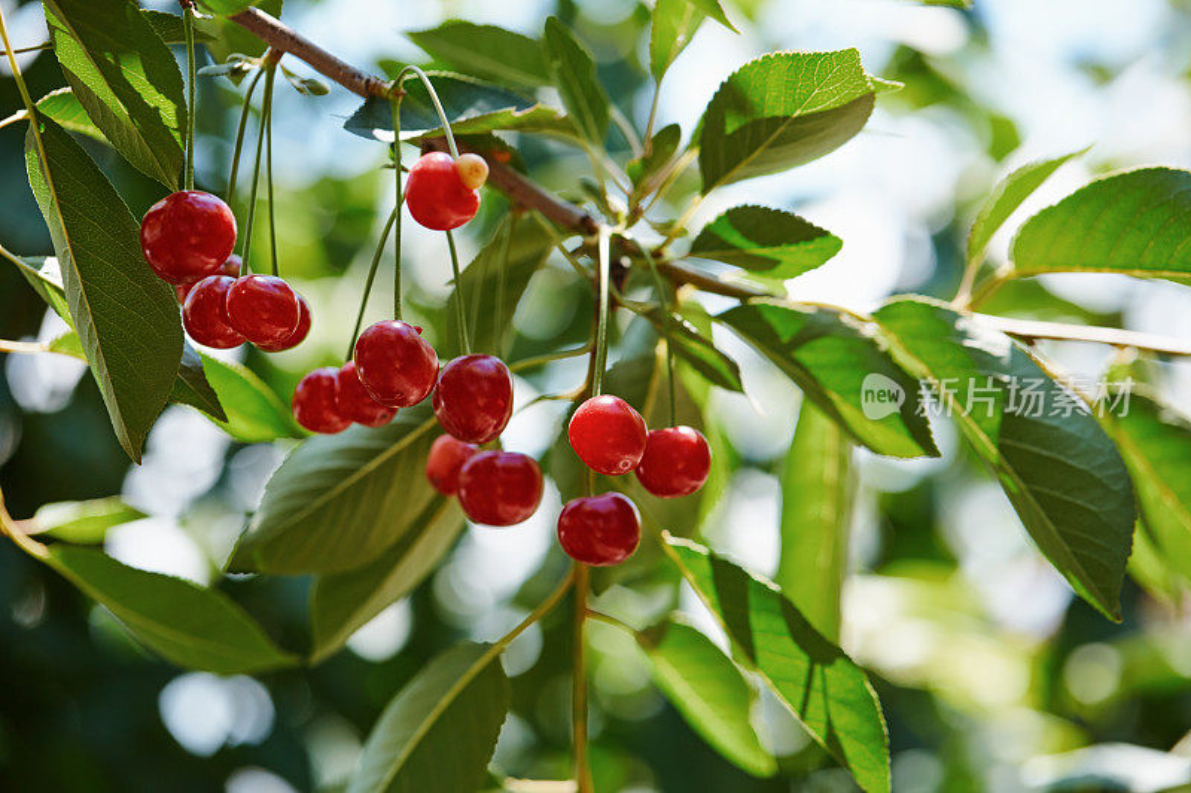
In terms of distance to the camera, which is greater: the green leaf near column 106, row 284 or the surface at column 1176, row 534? Of the green leaf near column 106, row 284 and the surface at column 1176, row 534, the one sitting further away is the surface at column 1176, row 534.
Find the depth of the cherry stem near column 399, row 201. The cherry stem near column 399, row 201 lies at roughly 33 cm from the camera.
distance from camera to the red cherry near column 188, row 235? The red cherry near column 188, row 235 is at a depth of 30 cm.
